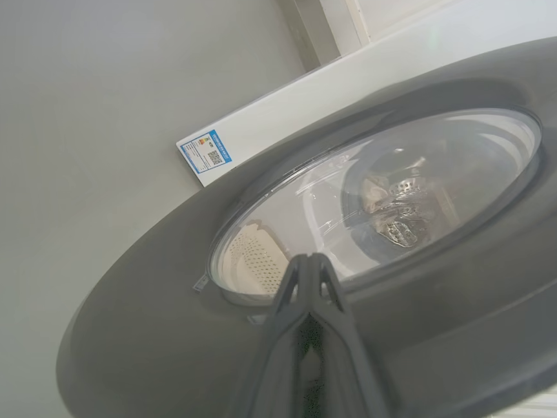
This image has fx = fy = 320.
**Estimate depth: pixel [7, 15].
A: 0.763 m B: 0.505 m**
B

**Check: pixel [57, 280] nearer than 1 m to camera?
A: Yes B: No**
A

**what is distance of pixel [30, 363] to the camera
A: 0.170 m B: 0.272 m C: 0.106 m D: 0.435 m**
D

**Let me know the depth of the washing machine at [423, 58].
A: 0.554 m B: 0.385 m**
B

